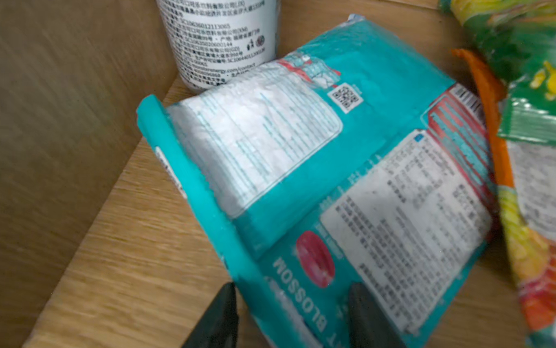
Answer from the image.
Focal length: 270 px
- farther from viewpoint point 383,93 vs point 34,38: point 383,93
- the teal-and-white packet near 319,167 camera distance (centimeters): 10.5
- depth of point 453,252 (centimeters): 10.6
- d(the teal-and-white packet near 319,167, point 427,157) (centimeters): 4.8
- real distance point 383,93 to point 453,252 (centimeters): 6.7
- point 136,72 camera depth (centimeters): 12.1
- camera range to point 427,157 (centimeters): 11.2
